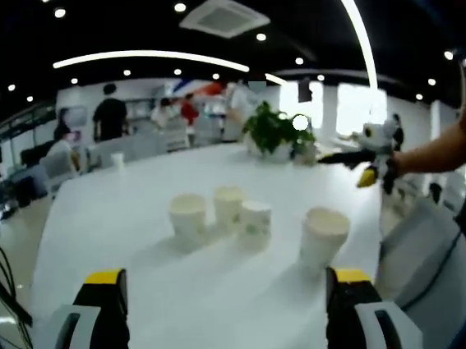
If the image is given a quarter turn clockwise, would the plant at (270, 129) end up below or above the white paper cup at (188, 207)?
below
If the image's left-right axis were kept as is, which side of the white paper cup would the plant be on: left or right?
right
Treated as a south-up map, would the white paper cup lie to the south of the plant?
no
